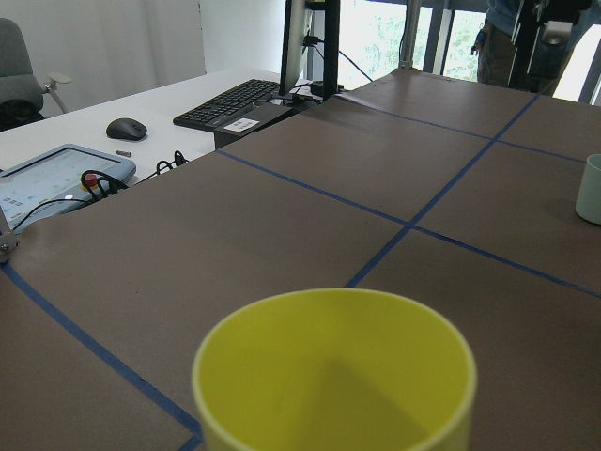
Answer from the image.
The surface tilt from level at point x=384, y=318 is 61 degrees.
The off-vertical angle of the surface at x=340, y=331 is 30 degrees.
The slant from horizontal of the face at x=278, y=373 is 56 degrees.
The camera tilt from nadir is 56 degrees.
